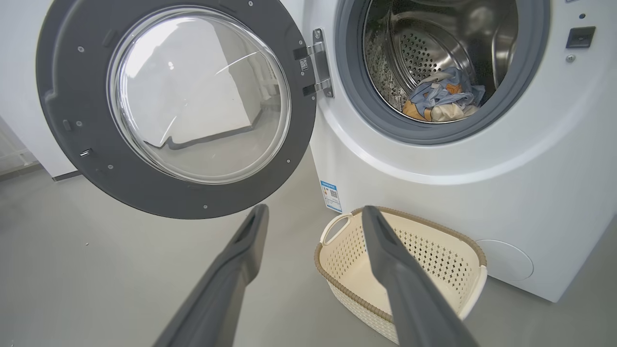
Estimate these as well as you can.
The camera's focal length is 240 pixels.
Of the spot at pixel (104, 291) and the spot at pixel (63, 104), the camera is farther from the spot at pixel (104, 291).
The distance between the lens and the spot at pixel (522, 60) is 0.28 m.
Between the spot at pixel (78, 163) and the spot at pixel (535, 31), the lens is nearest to the spot at pixel (535, 31).
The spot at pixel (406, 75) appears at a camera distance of 0.68 m.
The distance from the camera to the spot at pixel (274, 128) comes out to 0.47 m.
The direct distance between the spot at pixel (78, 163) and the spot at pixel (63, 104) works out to 0.08 m.
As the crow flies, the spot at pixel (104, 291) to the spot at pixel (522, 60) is 1.06 m.
